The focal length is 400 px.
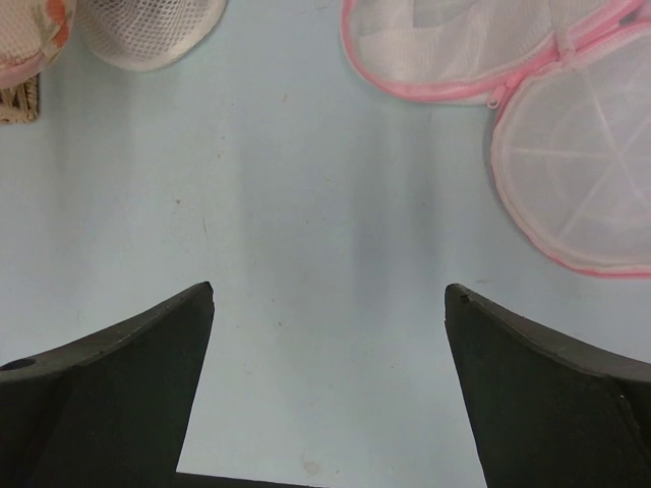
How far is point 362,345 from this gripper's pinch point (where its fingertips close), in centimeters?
17.7

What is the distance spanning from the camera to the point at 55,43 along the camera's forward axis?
28.7 cm

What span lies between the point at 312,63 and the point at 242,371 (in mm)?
266

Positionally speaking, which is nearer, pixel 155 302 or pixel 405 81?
pixel 405 81

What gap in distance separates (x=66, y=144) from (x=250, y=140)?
20.8cm

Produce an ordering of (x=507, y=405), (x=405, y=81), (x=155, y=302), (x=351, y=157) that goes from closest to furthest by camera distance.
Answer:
(x=507, y=405), (x=405, y=81), (x=351, y=157), (x=155, y=302)

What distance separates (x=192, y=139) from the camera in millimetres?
357

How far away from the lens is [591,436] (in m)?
0.07

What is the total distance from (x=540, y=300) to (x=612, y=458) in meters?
0.24

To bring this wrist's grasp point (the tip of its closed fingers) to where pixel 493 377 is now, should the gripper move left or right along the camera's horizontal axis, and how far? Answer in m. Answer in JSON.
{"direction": "right", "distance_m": 0.044}

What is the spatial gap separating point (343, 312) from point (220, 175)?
0.526 ft

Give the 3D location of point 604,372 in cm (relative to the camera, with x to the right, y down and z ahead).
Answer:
(4.8, 2.2, 6.8)

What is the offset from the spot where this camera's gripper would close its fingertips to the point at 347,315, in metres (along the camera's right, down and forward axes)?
(0.015, 0.038, 0.167)

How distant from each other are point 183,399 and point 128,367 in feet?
0.12

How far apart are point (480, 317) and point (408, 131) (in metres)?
0.22

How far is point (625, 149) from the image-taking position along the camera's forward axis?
0.844 feet

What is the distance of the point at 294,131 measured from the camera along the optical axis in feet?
1.08

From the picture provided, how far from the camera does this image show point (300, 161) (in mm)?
328

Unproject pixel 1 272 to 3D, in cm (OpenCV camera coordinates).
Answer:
(-35.6, 2.8, 42.6)

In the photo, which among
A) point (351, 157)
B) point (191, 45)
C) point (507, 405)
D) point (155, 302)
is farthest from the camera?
point (155, 302)

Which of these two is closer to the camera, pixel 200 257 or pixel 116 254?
pixel 200 257

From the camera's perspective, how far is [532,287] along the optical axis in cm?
27.8

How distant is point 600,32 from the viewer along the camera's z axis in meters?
0.23

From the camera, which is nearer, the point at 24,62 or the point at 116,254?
the point at 24,62

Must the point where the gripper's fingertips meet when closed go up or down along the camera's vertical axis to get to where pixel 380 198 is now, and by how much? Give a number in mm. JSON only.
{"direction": "up", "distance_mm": 54}

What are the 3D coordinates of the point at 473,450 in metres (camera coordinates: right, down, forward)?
(0.106, 0.150, 0.290)

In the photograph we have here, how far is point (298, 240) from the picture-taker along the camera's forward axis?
1.078 feet
